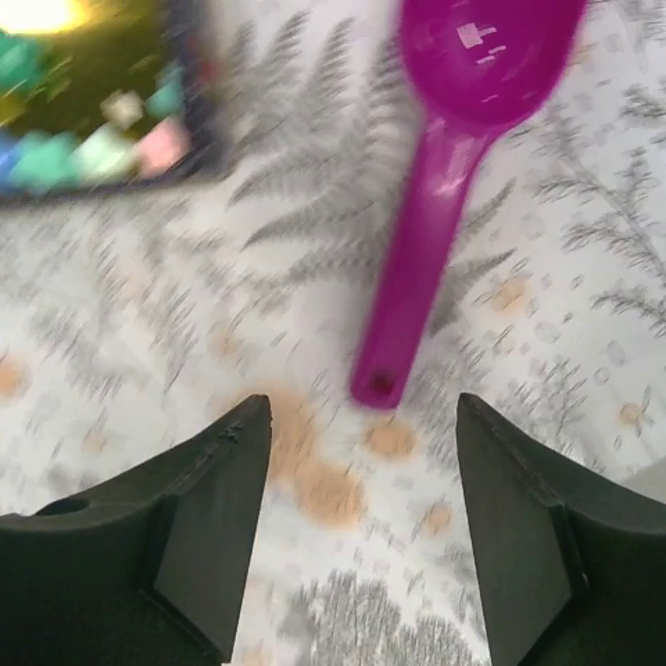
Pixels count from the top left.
I need to know whether the scoop is less than 7 centimetres from the hand's fingertips. Reply YES or NO.
NO
